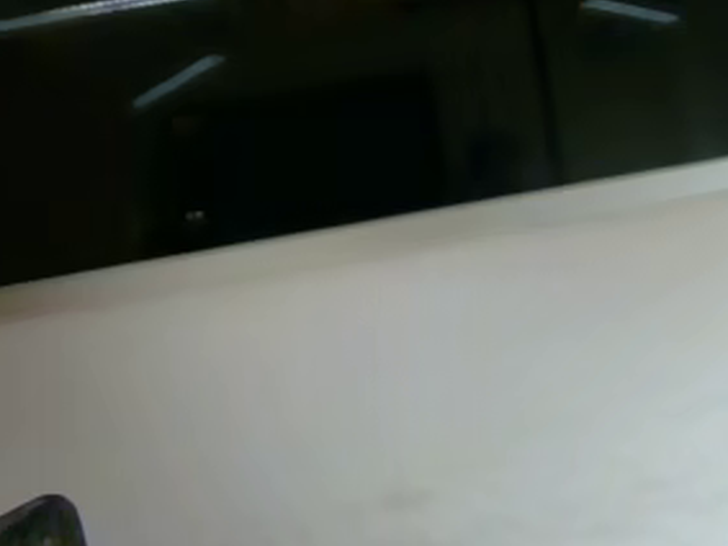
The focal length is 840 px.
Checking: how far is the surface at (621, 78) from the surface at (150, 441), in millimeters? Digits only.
466

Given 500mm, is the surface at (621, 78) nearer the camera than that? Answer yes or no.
no

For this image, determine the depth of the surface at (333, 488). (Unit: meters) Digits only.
0.651

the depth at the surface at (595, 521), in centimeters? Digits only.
62.7

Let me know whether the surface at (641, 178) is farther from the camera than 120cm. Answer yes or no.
no

